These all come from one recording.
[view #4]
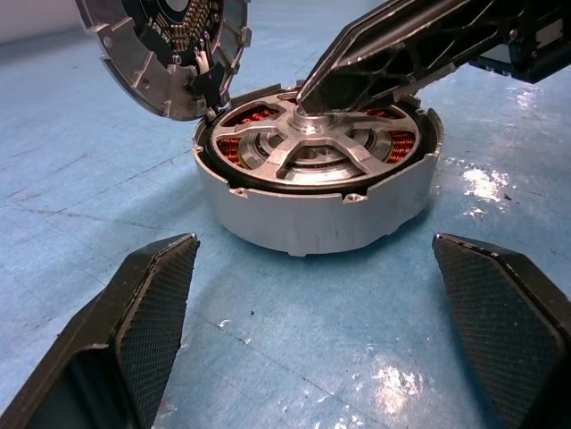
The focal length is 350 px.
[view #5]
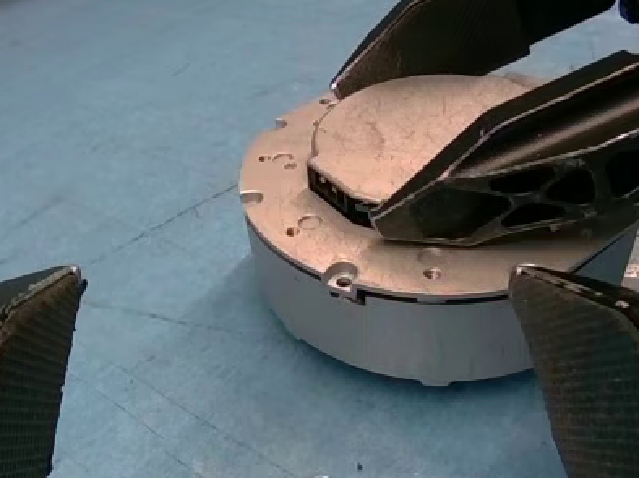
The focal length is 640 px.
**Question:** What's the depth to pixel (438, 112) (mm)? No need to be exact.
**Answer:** About 160 millimetres.

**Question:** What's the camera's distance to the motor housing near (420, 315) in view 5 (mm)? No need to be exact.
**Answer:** About 131 millimetres.

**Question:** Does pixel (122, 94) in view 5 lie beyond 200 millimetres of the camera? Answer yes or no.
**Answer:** Yes.

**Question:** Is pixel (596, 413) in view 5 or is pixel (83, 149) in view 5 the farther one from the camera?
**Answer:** Pixel (83, 149) in view 5.

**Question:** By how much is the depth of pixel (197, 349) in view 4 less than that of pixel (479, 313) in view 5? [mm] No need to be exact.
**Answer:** 24 millimetres.

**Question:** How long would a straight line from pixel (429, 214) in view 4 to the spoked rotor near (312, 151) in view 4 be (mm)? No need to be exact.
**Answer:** About 56 millimetres.

